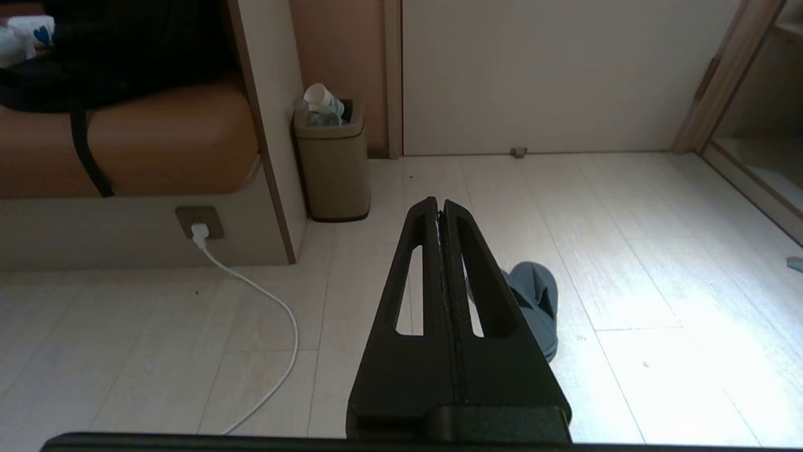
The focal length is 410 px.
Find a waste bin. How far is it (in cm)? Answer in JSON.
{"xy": [333, 149], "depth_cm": 99.4}
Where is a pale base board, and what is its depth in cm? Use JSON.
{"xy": [88, 233], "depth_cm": 93.3}
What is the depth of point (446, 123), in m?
1.315
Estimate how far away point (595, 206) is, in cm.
119.4
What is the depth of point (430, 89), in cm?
124.1
